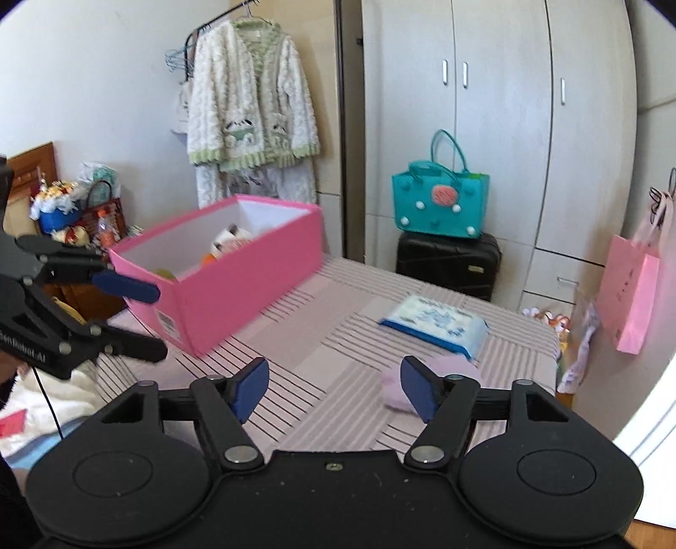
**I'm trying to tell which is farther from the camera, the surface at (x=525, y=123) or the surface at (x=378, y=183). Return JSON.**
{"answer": "surface at (x=378, y=183)"}

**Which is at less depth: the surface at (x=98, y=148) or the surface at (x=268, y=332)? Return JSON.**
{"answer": "surface at (x=268, y=332)"}

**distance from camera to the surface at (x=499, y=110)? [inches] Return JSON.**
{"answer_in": 32.9}

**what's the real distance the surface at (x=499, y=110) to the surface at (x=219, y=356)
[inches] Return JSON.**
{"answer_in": 43.5}

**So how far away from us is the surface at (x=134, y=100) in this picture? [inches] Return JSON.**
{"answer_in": 43.7}

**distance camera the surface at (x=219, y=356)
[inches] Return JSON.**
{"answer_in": 14.3}

